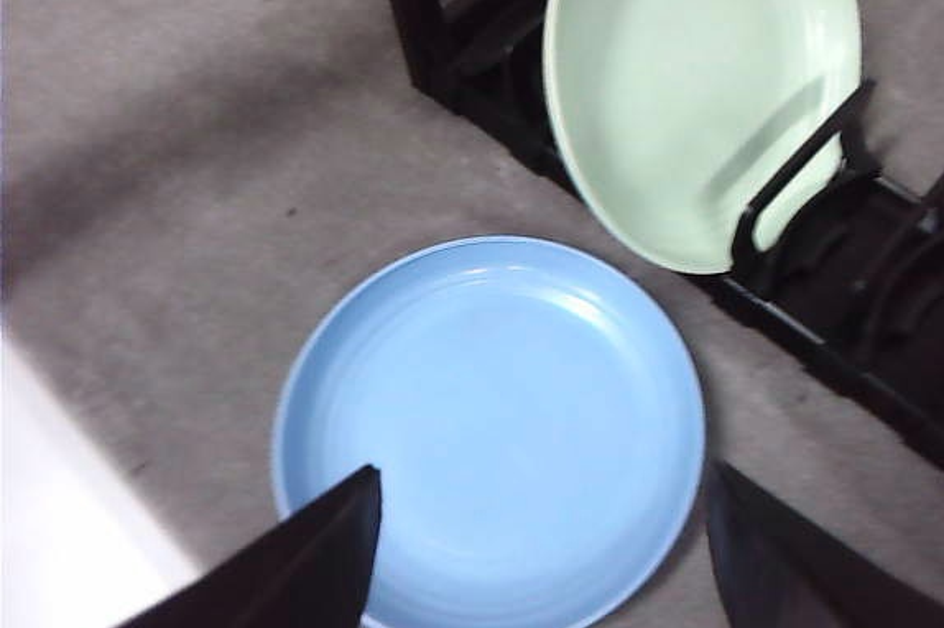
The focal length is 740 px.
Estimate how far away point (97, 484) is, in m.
0.365
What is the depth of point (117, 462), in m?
0.370
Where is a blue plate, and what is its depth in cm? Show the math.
Location: (490, 436)
Endpoints: (370, 278), (617, 606)
Size in the image = sqrt((617 - 370)^2 + (606 - 278)^2) = 411 px
Actual size ≈ 19.6 cm
Distance from the camera = focal length * actual size / size in the image = 740 * 19.6 / 411 = 35.3 cm
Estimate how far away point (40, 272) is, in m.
0.421
